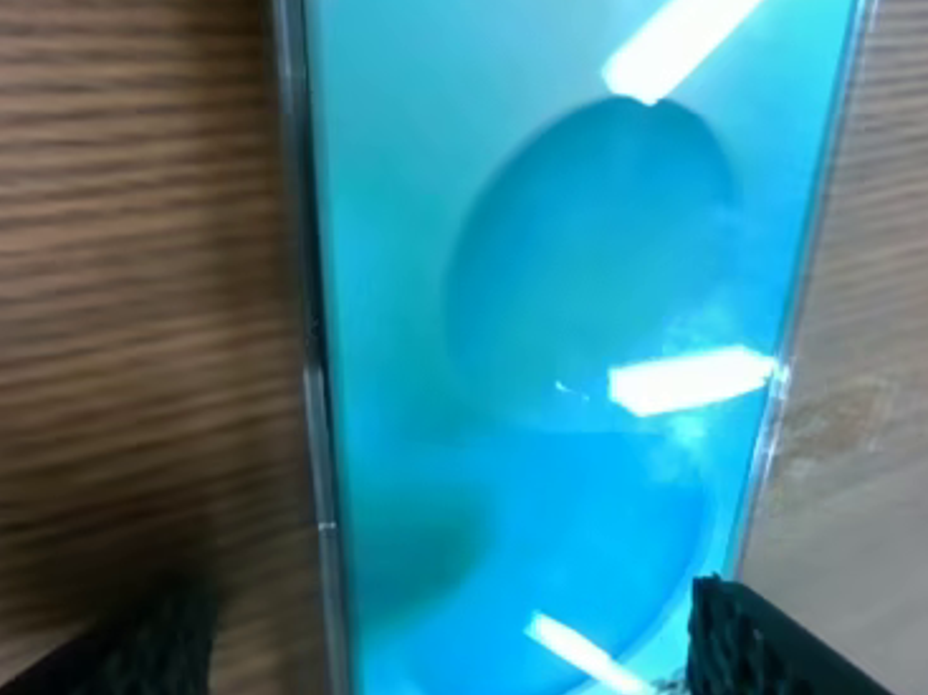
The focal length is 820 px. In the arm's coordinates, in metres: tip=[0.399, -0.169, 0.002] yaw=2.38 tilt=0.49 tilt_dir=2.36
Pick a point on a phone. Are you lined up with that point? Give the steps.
Phone: pixel (565, 34)
Spot straight below the gripper: (416, 564)
Offset right in the picture ≈ 0.016 m
Offset up in the picture ≈ 0.063 m
Picture right, in the arm's axes = (cos(yaw), sin(yaw)) = (cos(2.38), sin(2.38)) = (-0.724, 0.690)
Picture up, in the arm's axes = (-sin(yaw), cos(yaw)) = (-0.690, -0.724)
Move = offset right · picture right + offset up · picture up = 0.016 · (-0.724, 0.690) + 0.063 · (-0.690, -0.724) = (-0.055, -0.035) m
New position = tip + move = (0.399, -0.169) + (-0.055, -0.035) = (0.344, -0.204) m
Length of the move = √((-0.055)² + (-0.035)²) = 0.065 m
Lined up (within 0.02 m)? 0.065 ≥ 0.02, so no
